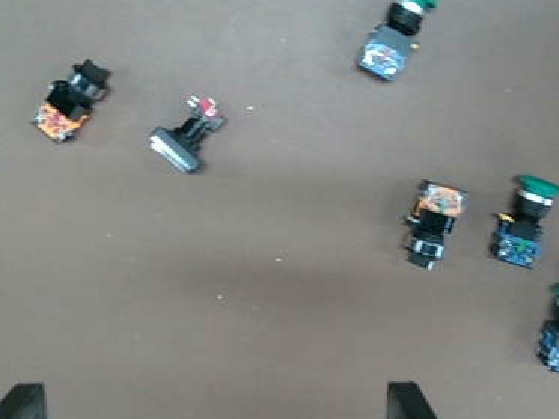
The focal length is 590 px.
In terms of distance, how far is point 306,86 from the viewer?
524 millimetres

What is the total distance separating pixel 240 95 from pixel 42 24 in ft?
0.626

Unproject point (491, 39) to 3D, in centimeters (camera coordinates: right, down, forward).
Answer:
(18.7, -15.0, 51.5)

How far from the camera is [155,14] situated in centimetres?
51.2

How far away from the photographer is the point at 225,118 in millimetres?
526

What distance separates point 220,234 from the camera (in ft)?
1.807

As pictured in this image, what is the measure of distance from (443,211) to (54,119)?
35.3 centimetres

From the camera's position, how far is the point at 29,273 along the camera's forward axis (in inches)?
22.06

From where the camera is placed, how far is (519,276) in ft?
1.824

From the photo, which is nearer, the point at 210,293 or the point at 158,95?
the point at 158,95

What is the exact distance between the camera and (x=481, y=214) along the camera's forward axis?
545 millimetres

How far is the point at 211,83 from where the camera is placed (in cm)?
52.4

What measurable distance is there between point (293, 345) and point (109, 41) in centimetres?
33.4

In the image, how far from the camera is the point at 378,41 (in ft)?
1.621

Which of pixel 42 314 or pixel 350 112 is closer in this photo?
pixel 350 112

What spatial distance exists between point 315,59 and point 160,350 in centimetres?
31.6

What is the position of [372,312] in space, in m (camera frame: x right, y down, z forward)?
(0.089, 0.098, 0.564)

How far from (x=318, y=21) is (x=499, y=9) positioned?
6.21 inches

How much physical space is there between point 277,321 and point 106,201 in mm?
201

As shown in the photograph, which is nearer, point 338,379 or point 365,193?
point 365,193

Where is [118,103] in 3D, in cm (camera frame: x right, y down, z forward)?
(-14.8, -9.8, 52.7)
